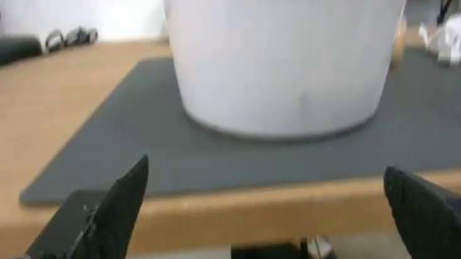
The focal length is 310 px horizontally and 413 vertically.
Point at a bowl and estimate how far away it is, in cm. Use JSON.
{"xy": [279, 42], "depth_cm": 20.0}
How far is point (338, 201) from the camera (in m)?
0.193
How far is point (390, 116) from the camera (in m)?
0.274
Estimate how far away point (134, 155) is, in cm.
23.3
